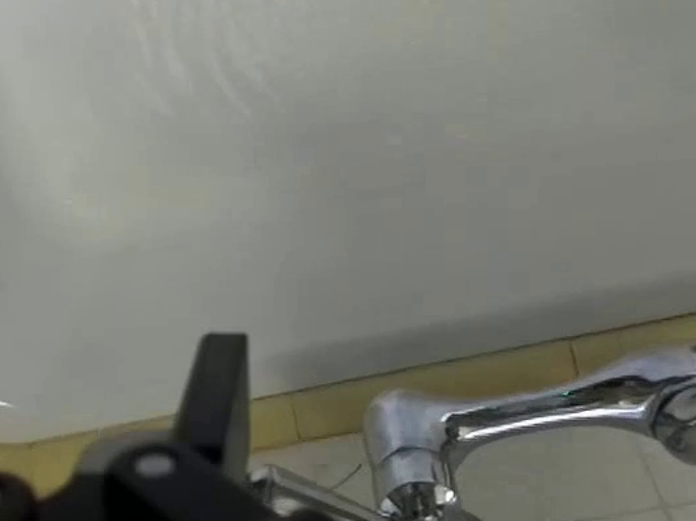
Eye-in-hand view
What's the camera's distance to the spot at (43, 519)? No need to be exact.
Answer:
about 0.11 metres
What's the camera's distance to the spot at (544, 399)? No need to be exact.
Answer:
about 0.36 metres
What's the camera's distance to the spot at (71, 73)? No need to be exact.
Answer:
about 0.60 metres
